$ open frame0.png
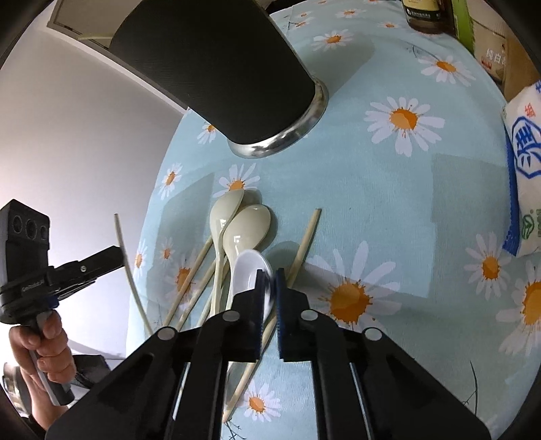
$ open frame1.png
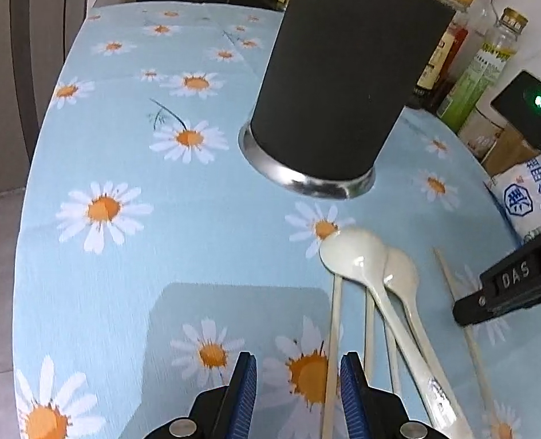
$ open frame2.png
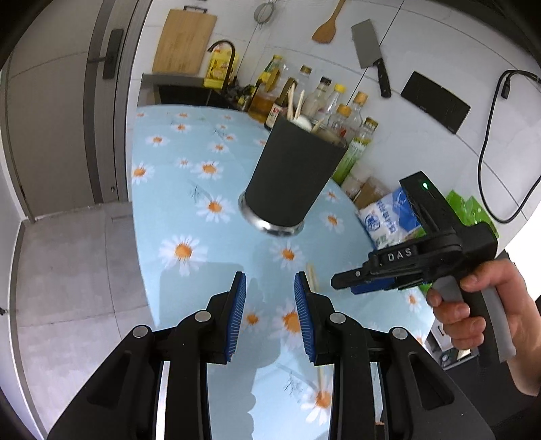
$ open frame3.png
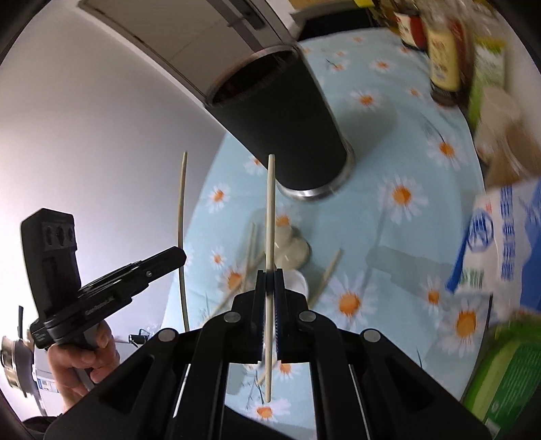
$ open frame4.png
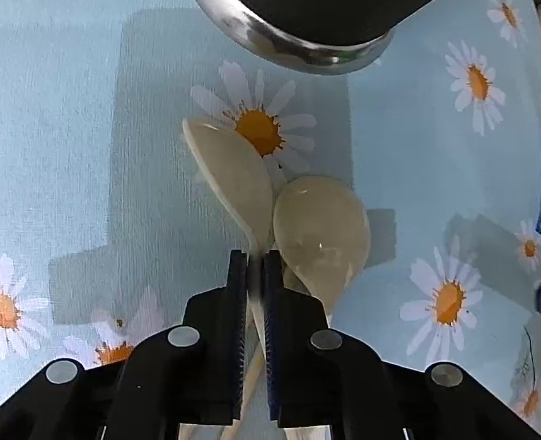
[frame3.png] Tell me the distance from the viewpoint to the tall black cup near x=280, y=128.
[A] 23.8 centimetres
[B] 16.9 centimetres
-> B
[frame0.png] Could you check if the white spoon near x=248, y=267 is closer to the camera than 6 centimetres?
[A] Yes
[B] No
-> B
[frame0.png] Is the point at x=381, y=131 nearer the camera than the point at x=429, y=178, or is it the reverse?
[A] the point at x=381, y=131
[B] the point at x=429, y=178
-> B
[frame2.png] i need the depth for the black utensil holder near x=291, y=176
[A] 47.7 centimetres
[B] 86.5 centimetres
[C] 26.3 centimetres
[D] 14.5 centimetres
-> C
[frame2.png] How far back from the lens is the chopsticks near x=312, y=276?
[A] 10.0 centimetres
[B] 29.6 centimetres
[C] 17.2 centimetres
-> B
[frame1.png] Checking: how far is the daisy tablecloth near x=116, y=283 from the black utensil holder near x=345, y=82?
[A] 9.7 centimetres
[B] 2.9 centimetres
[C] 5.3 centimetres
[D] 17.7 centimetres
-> D
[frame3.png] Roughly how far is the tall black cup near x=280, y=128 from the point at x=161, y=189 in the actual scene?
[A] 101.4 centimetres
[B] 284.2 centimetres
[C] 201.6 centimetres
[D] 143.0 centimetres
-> D
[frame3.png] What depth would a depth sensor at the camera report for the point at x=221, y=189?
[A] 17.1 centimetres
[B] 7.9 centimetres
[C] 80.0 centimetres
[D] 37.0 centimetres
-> D
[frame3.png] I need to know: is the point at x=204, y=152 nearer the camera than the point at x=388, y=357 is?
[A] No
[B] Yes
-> A
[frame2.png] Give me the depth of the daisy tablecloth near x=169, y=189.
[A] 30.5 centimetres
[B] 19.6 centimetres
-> A
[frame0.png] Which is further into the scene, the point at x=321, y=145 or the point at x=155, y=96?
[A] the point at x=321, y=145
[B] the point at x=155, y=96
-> B
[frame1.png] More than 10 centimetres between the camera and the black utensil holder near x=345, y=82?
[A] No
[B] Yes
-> B
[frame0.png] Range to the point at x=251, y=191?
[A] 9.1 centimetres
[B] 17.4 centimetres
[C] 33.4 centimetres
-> B
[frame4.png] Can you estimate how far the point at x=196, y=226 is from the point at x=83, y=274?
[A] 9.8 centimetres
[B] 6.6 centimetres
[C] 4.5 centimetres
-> C
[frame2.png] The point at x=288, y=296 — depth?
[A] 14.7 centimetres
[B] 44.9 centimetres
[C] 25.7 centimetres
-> C
